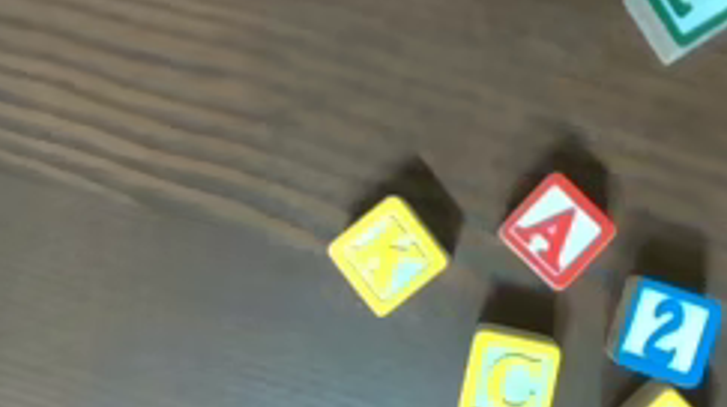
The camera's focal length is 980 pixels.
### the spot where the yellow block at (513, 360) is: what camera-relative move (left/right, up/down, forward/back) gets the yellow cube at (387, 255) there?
right: 4.2 centimetres, down: 3.5 centimetres and back: 0.3 centimetres

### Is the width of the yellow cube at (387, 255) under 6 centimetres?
yes

